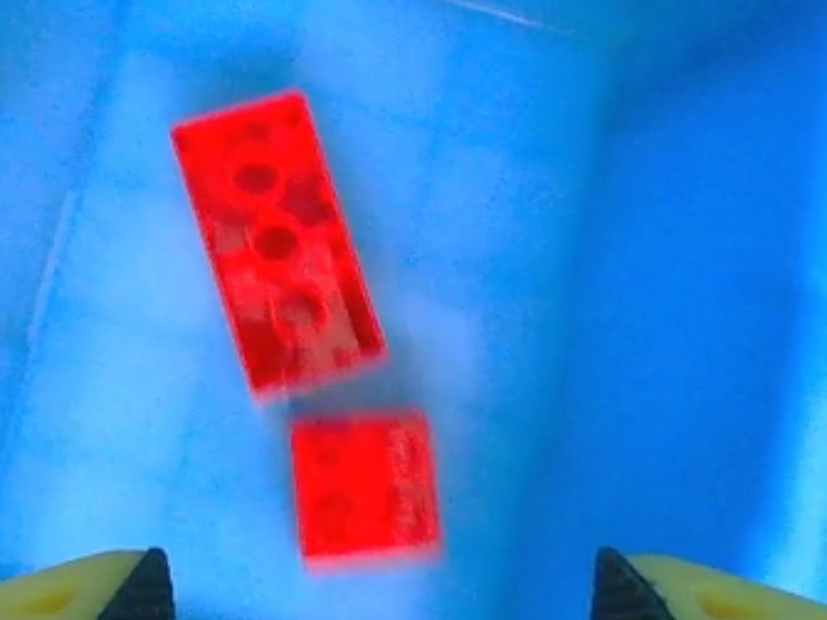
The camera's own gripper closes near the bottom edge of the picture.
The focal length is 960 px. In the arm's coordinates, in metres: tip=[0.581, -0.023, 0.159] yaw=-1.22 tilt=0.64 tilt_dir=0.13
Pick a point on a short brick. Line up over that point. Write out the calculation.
Short brick: at (366, 487)
Where the gripper would land: (299, 482)
Gap right in the image ≈ 0.015 m
Gap up in the image ≈ -0.001 m
Image right, in the arm's axes = (cos(yaw), sin(yaw)) = (cos(-1.22), sin(-1.22)) = (0.344, -0.939)
Image up, in the arm's axes = (-sin(yaw), cos(yaw)) = (0.939, 0.344)
Move = gap right × image right + gap up × image up = 0.015 × (0.344, -0.939) + (-0.001) × (0.939, 0.344) = (0.004, -0.014) m
Goal = tip + move = (0.581, -0.023) + (0.004, -0.014) = (0.585, -0.037) m
Distance to move = √(0.004² + (-0.014)²) = 0.015 m
Lined up to begin with (within 0.02 m)? 0.015 < 0.02, so yes
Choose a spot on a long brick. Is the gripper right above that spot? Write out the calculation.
Long brick: at (280, 245)
Where the gripper would land: (299, 482)
Gap right in the image ≈ -0.005 m
Gap up in the image ≈ 0.052 m
Image right, in the arm's axes = (cos(yaw), sin(yaw)) = (cos(-1.22), sin(-1.22)) = (0.344, -0.939)
Image up, in the arm's axes = (-sin(yaw), cos(yaw)) = (0.939, 0.344)
Move = gap right × image right + gap up × image up = -0.005 × (0.344, -0.939) + 0.052 × (0.939, 0.344) = (0.047, 0.023) m
Goal = tip + move = (0.581, -0.023) + (0.047, 0.023) = (0.628, 0.000) m
Distance to move = √(0.047² + 0.023²) = 0.052 m
Lined up (within 0.02 m)? 0.052 ≥ 0.02, so no
